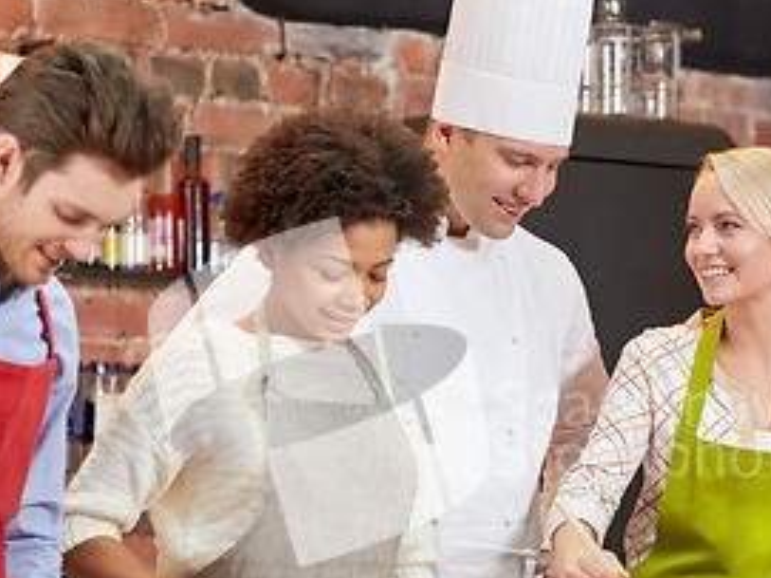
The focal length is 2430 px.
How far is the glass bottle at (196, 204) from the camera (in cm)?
477.3
